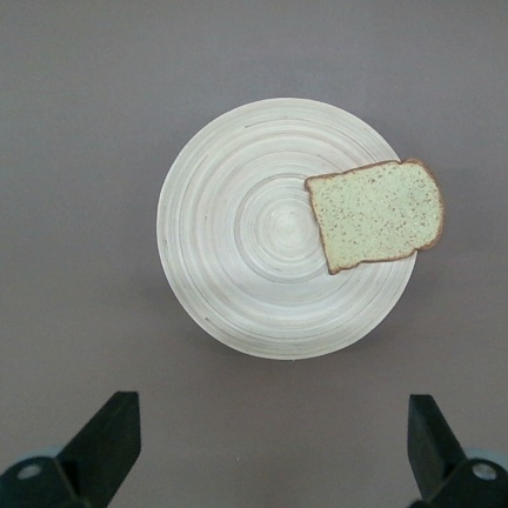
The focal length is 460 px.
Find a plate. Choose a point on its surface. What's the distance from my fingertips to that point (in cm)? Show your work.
Where the fingertips would meet: at (276, 403), depth ~ 16.4 cm
Plate: at (267, 231), depth ~ 54.5 cm
Ahead = object depth - fingertip depth = 54.5 - 16.4 = 38.1 cm
Right of the fingertips ~ -3.4 cm
Down from the fingertips ~ -6.2 cm
Total distance = sqrt(ahead**2 + right**2 + down**2) = sqrt(38.1**2 + (-3.4)**2 + (-6.2)**2) = 38.8 cm
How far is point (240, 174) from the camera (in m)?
0.527
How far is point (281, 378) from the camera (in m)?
0.574
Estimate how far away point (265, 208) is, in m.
0.541
